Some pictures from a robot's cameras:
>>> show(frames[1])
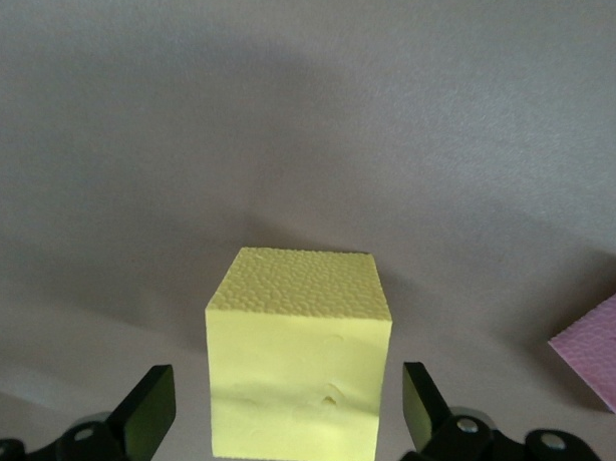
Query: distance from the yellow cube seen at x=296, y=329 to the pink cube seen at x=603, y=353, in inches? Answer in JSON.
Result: {"result_in": 5.5}
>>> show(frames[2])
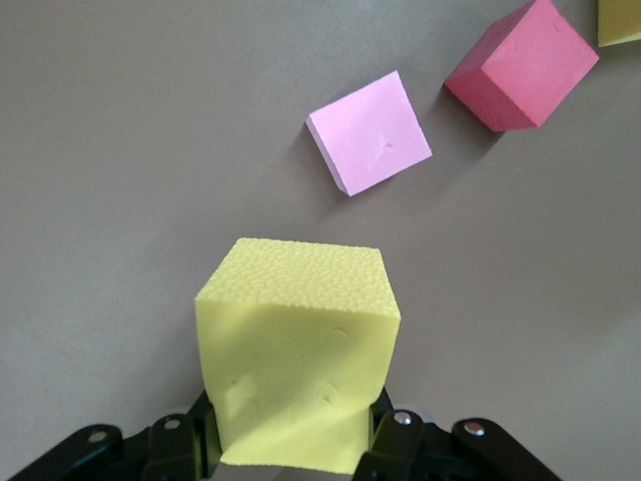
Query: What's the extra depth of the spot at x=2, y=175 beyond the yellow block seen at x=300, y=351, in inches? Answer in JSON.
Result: {"result_in": 6.7}
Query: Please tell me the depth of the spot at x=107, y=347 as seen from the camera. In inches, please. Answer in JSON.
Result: {"result_in": 12.9}
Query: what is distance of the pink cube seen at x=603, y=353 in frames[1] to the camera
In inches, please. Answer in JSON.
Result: {"result_in": 6.5}
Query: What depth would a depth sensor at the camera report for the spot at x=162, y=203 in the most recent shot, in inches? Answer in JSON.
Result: {"result_in": 12.0}
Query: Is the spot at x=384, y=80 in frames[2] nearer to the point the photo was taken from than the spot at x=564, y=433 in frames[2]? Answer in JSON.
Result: {"result": true}
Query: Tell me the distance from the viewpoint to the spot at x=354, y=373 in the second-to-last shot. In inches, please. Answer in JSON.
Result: {"result_in": 5.1}
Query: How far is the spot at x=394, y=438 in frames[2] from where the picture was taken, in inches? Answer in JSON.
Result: {"result_in": 4.1}
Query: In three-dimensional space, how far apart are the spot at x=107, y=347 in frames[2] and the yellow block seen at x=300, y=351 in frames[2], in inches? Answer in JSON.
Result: {"result_in": 11.0}
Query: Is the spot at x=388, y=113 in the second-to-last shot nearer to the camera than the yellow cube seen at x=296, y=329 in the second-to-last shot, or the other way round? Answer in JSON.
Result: {"result": "yellow cube seen at x=296, y=329 in the second-to-last shot"}
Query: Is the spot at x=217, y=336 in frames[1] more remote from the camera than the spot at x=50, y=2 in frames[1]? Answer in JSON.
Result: {"result": false}
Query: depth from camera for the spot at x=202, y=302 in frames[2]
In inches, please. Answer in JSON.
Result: {"result_in": 4.5}
